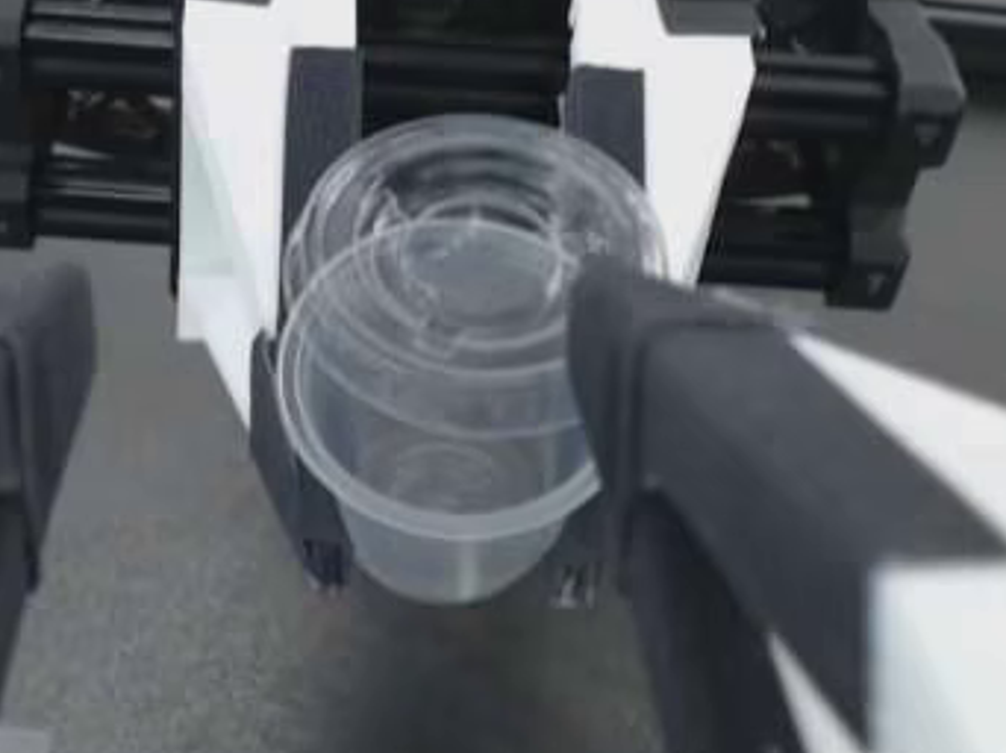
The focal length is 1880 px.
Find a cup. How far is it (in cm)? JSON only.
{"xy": [448, 369], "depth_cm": 21.3}
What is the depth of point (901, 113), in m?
0.278
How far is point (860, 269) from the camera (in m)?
0.296
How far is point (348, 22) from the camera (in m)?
0.273
